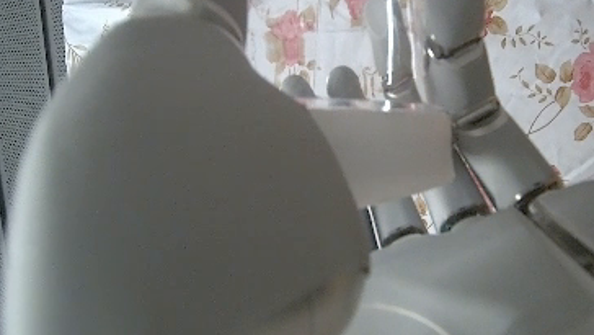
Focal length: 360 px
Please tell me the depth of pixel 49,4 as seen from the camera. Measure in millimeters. 1318 mm.
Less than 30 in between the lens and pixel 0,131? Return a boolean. False
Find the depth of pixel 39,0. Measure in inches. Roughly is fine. 51 in.
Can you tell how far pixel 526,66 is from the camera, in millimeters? 394 mm.
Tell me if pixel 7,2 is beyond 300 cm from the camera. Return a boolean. False
